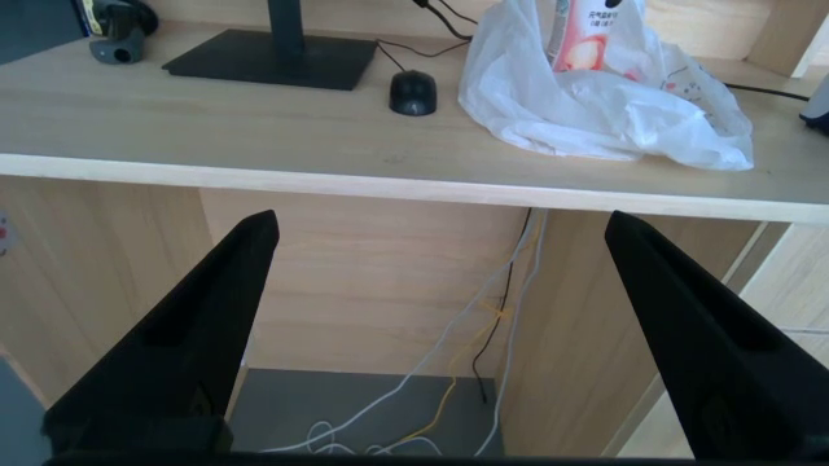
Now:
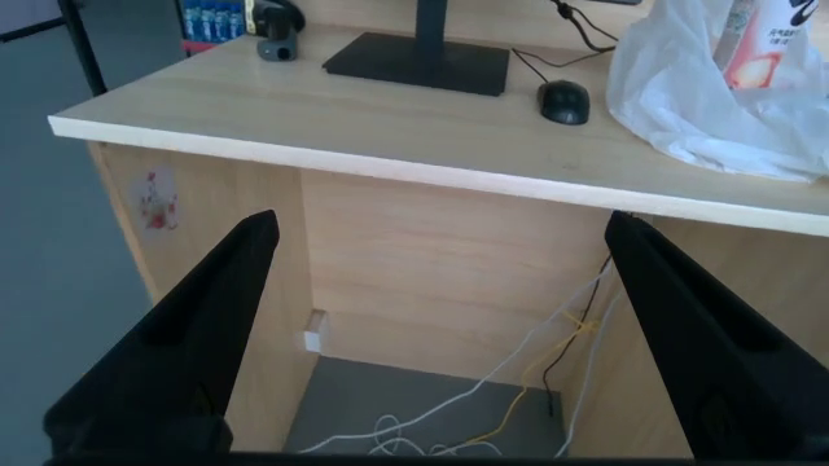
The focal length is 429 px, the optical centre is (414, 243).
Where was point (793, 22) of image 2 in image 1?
[608, 4]
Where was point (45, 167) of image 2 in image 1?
out of view
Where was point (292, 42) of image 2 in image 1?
[134, 42]
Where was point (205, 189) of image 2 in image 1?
[52, 208]
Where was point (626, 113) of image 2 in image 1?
[471, 101]
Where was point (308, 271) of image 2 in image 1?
hidden
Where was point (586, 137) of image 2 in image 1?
[432, 128]
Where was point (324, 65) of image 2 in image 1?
[165, 66]
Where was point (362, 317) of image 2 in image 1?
[284, 325]
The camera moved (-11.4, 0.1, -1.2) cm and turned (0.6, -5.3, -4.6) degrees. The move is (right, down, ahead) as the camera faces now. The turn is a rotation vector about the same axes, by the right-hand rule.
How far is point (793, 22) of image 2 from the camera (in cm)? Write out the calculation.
In image 1: (608, 4)
Lens distortion: small
Corrected for the turn = (608, 4) rotated by (-0.6, 5.3, 4.6) degrees = (676, 17)
Parallax in x = 676 − 793 = -117 px
Pixels from centre = 676 − 414 = 262 px
Depth = (focal length × move right − pixels from centre × move ahead) ÷ parallax = (429 × (-11.4) − 262 × (-1.2)) ÷ (-117) = (-4890.6 − (-314.4)) ÷ (-117) = -4576.2 ÷ (-117) = 39.1 cm
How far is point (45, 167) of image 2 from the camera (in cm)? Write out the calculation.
In image 1: out of view, so can't triangulate
Depth by eye ≈ 197.7 cm
